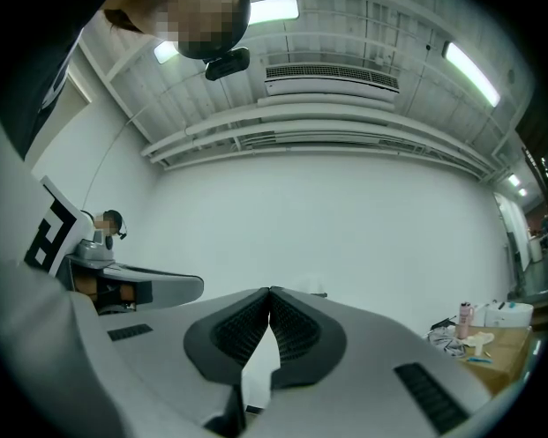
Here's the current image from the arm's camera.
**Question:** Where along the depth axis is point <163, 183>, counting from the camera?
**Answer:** 1.73 meters

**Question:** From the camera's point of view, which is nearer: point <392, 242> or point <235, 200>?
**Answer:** point <392, 242>

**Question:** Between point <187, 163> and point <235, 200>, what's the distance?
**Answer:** 1.17 meters

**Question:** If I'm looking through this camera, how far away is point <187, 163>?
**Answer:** 1.69 meters

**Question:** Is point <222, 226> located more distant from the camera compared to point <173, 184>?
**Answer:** no

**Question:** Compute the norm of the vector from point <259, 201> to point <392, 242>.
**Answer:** 1.22 meters

